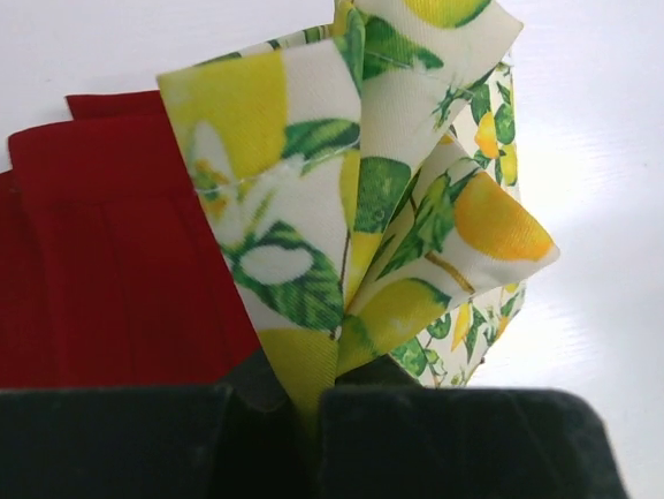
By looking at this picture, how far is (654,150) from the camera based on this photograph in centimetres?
31.5

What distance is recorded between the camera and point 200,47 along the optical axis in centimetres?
26.5

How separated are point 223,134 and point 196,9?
23.7 centimetres

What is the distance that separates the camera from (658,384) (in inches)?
12.98

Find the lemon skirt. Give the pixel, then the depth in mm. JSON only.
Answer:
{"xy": [367, 201], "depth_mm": 87}

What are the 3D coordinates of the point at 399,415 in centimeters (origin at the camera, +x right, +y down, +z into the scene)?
(0.5, 1.2, 3.2)

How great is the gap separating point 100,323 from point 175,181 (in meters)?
0.084

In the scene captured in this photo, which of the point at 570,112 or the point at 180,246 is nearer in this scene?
the point at 180,246

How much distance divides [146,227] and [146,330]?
55 mm

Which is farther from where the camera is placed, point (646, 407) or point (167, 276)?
point (646, 407)

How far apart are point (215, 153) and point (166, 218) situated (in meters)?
0.178

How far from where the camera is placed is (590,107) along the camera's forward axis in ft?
1.006

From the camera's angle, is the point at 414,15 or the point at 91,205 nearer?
the point at 414,15

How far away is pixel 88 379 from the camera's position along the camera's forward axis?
0.796ft

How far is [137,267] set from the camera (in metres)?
0.238

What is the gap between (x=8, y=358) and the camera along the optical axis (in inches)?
9.23

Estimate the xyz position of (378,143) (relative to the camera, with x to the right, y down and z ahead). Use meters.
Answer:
(0.009, -0.020, 0.086)

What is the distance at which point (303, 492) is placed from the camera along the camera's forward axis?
70 millimetres

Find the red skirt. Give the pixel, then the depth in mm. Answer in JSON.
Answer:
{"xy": [102, 258], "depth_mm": 233}
